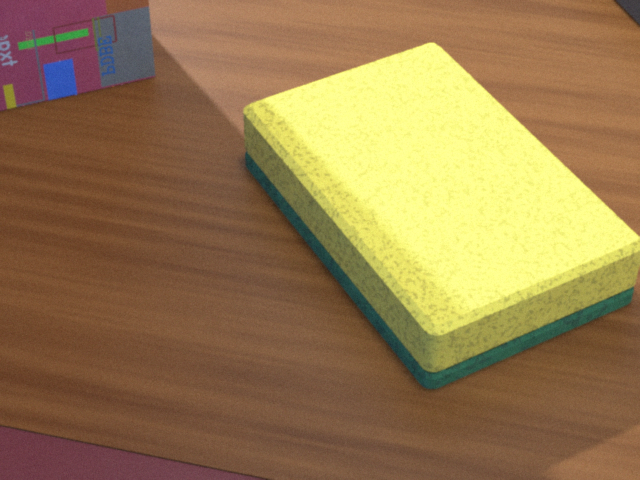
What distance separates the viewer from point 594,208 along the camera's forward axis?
40.0cm

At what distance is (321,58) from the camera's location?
0.491 meters

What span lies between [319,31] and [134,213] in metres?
0.111

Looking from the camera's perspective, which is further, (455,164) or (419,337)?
(455,164)

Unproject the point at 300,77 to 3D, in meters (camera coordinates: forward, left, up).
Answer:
(0.483, 0.007, 0.055)

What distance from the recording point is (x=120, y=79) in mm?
477

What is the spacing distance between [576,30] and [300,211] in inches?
5.68

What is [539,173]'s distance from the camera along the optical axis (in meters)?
0.411

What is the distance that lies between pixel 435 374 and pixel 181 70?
0.161 m

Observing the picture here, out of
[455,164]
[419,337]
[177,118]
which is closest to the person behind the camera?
[419,337]

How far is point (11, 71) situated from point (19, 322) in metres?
0.098

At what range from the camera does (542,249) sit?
0.388 metres

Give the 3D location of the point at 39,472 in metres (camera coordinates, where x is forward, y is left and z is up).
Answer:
(0.364, 0.071, -0.059)

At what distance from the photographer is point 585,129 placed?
1.522 feet

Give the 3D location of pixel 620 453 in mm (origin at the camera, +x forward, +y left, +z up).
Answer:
(368, -78, -55)

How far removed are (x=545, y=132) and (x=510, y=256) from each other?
0.089 meters

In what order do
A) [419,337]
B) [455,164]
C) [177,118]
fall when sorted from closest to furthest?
[419,337] → [455,164] → [177,118]

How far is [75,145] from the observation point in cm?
45.6

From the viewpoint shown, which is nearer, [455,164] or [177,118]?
[455,164]

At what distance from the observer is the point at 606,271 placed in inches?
15.31

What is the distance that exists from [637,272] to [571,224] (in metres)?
0.023

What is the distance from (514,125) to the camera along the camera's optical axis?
427 millimetres
